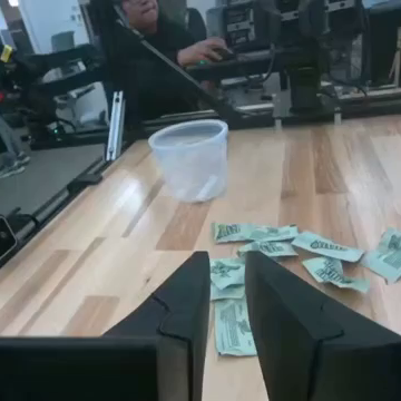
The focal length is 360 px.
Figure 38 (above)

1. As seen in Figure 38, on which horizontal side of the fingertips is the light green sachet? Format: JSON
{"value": "right"}
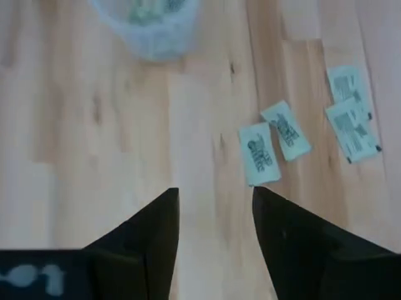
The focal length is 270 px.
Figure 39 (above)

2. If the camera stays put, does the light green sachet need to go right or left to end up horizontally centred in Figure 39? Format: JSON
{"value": "left"}
